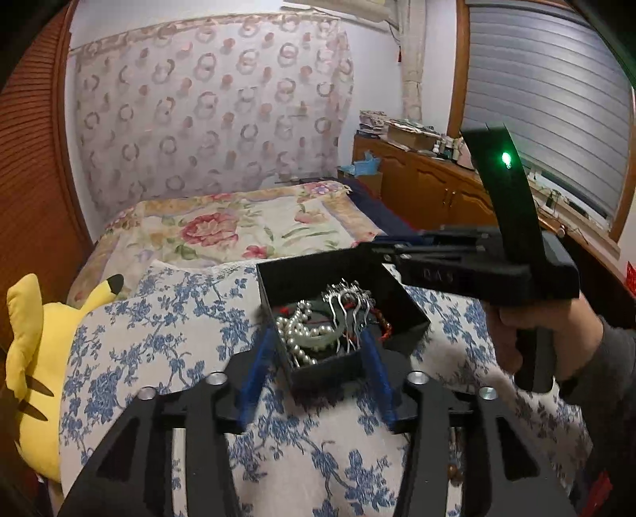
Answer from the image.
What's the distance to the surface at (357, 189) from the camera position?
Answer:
Approximately 1351 mm
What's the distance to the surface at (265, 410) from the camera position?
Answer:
Approximately 181 mm
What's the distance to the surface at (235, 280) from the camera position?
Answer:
Approximately 309 mm
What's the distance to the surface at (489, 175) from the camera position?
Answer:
Approximately 102 mm
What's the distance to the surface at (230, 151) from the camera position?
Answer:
Approximately 1683 mm
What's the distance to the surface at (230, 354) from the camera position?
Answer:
Approximately 222 mm
